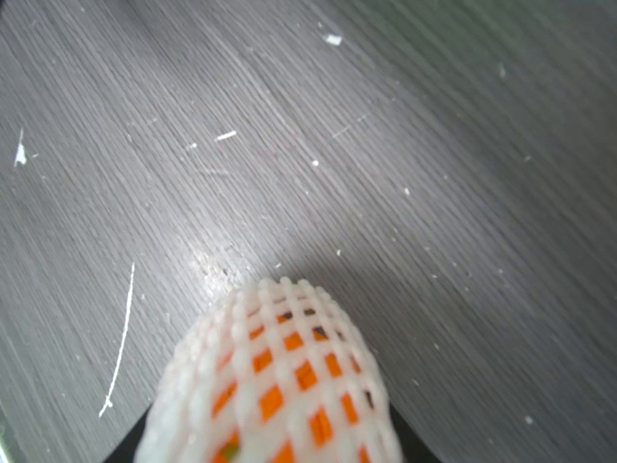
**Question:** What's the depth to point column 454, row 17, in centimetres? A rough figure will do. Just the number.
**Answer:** 10

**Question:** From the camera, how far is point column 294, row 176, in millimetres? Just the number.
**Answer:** 111

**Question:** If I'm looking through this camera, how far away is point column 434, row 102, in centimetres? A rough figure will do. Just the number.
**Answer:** 11

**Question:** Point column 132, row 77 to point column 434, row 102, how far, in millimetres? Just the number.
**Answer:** 138

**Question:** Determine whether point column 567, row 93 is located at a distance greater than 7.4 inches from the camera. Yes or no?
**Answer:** No.

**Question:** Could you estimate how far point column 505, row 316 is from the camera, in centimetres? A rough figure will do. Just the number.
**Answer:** 10

